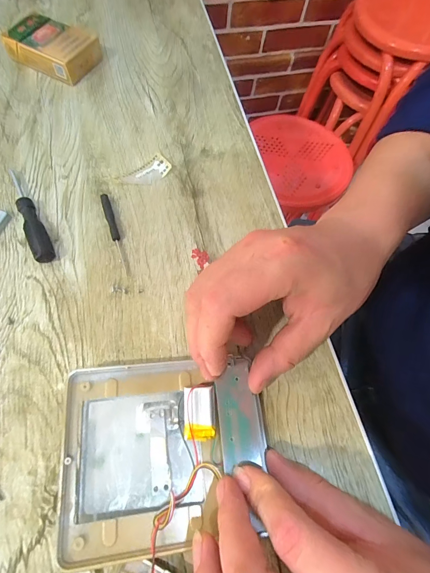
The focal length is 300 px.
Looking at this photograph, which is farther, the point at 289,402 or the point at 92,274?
the point at 92,274

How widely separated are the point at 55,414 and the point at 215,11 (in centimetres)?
99.7

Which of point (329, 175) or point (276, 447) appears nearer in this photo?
point (276, 447)

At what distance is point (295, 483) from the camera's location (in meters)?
0.177

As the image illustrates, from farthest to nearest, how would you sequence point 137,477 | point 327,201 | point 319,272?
point 327,201 → point 137,477 → point 319,272

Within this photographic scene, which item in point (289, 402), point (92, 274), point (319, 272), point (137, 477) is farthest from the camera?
point (92, 274)

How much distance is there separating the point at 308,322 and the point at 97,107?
0.304 metres

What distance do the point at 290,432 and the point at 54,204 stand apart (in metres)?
0.264

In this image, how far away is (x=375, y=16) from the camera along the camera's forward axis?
2.596 feet

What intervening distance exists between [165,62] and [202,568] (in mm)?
441

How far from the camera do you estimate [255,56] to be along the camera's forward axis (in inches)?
36.31

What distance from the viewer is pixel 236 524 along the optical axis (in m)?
0.152

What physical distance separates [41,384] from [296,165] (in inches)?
27.52

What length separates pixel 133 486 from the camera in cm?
18.9

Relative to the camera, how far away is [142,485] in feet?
0.621

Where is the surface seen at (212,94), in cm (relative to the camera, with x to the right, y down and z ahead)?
(-0.3, -21.0, 33.1)

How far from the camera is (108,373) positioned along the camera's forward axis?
0.666 feet

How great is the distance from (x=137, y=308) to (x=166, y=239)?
65mm

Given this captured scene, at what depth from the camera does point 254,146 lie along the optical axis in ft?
0.997

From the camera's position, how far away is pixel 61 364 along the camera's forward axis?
21.5cm

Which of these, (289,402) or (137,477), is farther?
(289,402)

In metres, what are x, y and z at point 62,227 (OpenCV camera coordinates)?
(-0.131, -0.051, 0.258)

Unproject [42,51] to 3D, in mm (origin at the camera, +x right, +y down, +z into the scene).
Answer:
(-177, -240, 304)
